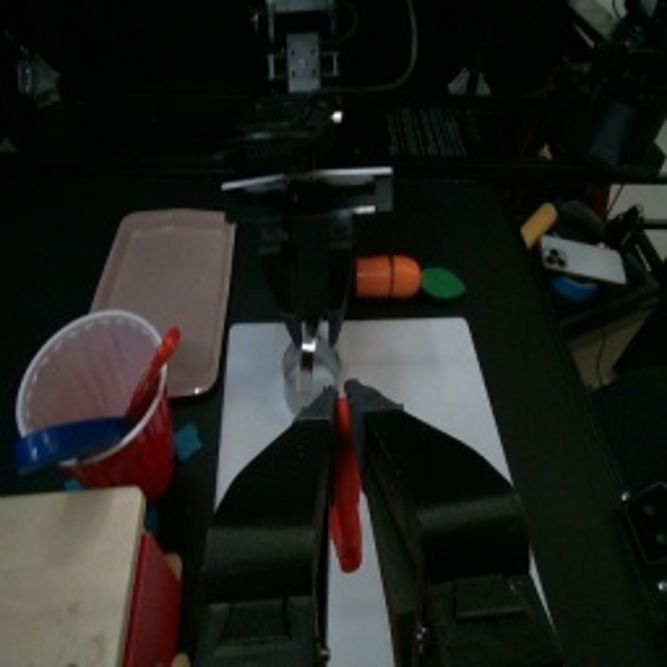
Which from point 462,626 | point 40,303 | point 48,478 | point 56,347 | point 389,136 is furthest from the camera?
point 389,136

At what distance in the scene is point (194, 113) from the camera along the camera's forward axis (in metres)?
0.657

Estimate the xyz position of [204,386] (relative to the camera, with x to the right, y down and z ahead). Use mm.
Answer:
(-129, 39, 408)

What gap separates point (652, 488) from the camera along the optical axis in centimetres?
33.2

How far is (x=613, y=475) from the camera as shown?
37.5cm

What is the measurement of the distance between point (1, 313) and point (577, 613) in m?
0.611

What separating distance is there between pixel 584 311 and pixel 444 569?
2.303ft

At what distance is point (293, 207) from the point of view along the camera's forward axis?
0.309 m

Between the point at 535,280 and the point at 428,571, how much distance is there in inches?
19.67

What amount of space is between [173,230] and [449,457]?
51.8 cm

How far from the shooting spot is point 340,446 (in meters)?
0.128

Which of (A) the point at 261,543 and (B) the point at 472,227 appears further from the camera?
(B) the point at 472,227

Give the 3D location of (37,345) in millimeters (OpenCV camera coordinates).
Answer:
(-319, 9, 435)

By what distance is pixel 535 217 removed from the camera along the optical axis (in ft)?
2.224

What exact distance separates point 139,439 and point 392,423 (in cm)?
23.6

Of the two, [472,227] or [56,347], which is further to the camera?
[472,227]

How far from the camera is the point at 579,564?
335mm

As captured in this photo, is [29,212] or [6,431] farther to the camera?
[29,212]

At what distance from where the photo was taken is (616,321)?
677 mm

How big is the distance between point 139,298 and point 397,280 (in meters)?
0.298

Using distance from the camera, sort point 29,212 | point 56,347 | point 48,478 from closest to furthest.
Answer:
point 56,347 < point 48,478 < point 29,212

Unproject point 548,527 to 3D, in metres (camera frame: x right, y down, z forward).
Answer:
(0.186, 0.125, 0.349)

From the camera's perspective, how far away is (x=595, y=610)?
31.8 centimetres
